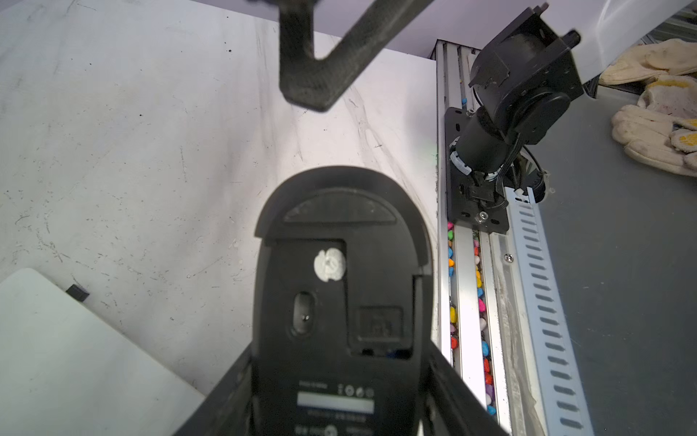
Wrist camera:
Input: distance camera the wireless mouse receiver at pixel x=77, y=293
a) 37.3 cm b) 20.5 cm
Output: b
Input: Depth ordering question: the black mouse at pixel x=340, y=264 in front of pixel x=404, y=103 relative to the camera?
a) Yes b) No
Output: a
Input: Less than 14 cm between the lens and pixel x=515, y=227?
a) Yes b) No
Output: b
